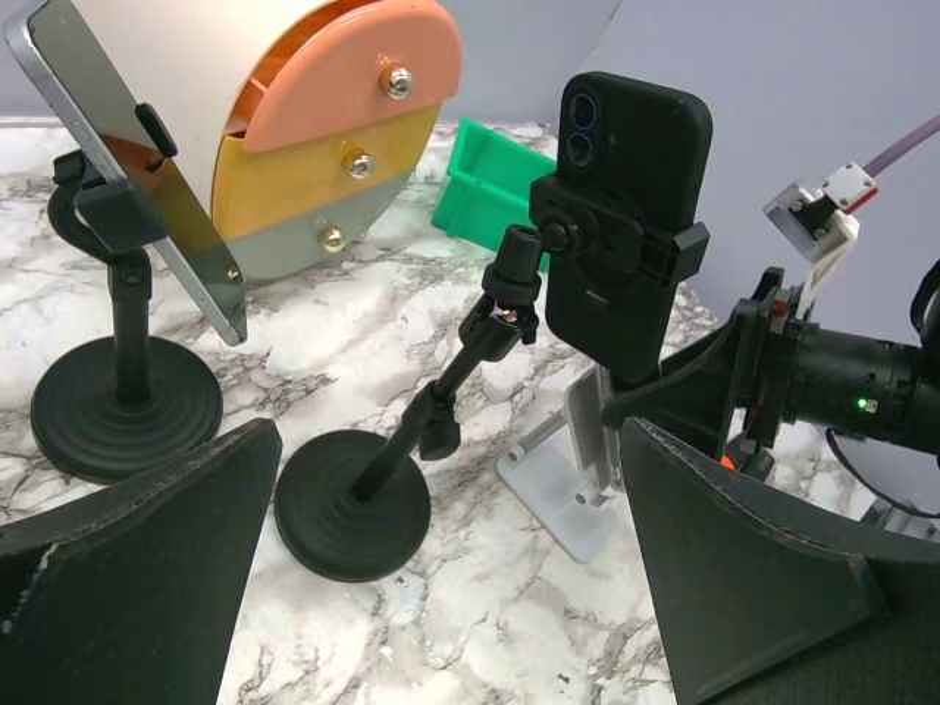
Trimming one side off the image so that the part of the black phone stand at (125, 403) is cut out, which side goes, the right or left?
left

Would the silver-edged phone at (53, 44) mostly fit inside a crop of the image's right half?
no

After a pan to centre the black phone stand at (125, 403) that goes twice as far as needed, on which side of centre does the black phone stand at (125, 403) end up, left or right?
right

